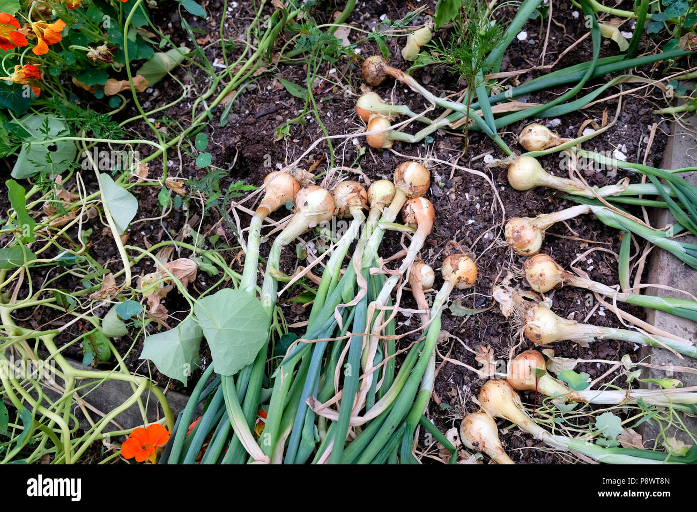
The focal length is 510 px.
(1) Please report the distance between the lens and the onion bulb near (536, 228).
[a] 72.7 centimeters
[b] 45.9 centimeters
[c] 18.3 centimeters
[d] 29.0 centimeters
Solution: [a] 72.7 centimeters
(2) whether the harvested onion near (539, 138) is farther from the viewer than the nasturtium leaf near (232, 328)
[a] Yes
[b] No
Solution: [a] Yes
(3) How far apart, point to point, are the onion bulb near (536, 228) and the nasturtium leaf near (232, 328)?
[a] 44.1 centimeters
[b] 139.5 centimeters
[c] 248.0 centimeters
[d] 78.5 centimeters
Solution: [a] 44.1 centimeters
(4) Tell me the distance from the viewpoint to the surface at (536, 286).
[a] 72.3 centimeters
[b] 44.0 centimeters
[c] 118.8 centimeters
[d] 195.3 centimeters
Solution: [a] 72.3 centimeters
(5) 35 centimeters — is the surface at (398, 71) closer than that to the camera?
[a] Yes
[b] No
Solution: [b] No
